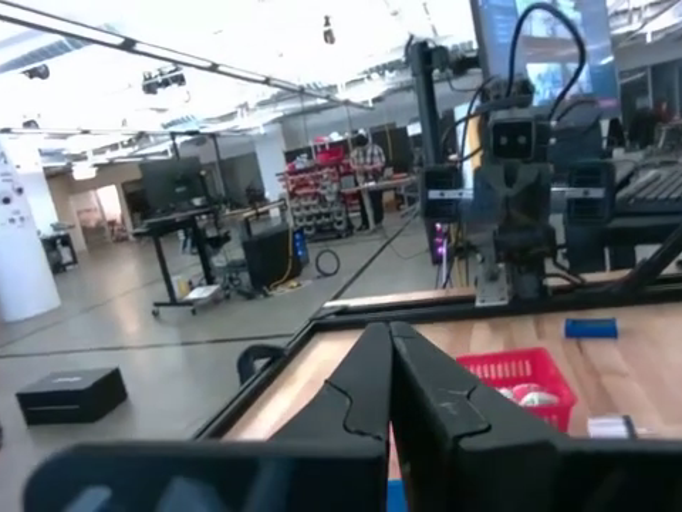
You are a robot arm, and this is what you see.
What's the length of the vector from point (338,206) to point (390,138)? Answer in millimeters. 991 millimeters
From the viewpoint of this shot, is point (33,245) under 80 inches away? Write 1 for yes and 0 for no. 0
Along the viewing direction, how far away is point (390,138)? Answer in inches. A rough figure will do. 211 inches
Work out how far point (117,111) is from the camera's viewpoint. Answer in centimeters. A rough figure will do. 526 centimeters
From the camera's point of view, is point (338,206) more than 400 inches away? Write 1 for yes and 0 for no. 0
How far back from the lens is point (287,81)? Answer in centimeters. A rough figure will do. 519 centimeters
